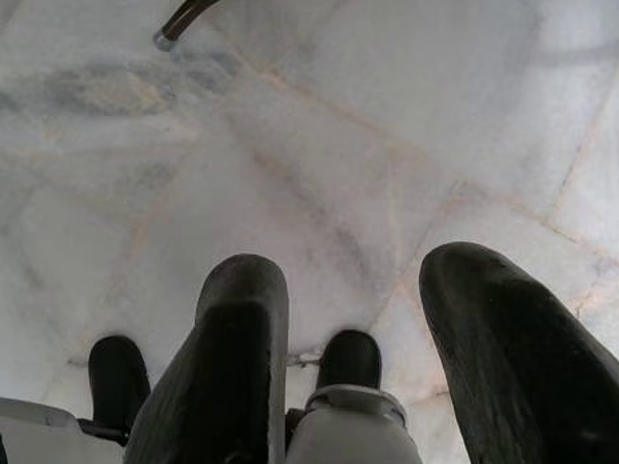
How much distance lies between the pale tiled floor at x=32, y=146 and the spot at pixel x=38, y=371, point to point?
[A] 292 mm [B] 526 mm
A
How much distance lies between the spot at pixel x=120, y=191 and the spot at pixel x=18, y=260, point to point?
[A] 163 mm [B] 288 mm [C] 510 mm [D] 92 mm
A
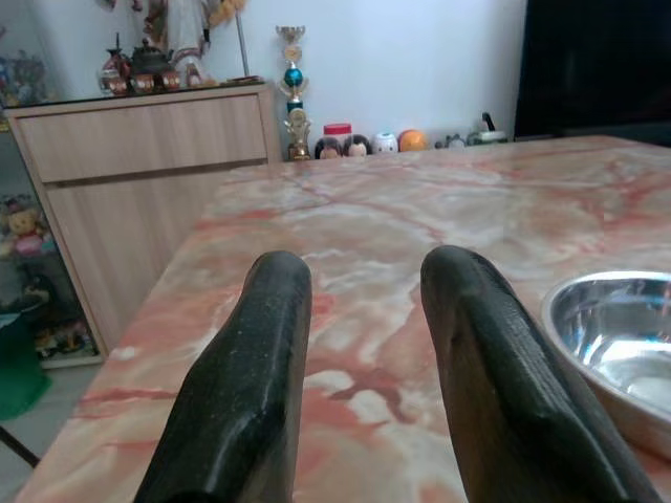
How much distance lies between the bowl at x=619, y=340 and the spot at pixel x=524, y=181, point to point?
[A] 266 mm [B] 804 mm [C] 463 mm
C
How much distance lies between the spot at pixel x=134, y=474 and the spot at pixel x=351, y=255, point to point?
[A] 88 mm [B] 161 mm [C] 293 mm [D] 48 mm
C
